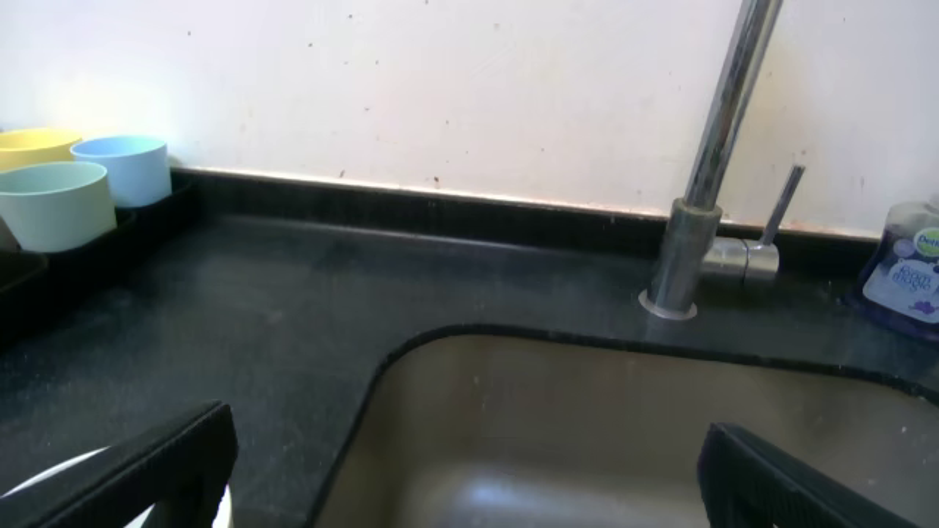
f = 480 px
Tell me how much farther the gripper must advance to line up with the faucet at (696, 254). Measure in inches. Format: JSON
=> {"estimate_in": 10.8}
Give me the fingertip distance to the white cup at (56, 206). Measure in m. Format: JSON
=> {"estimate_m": 0.413}
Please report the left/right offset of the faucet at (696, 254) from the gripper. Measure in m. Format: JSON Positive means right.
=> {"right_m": 0.177}
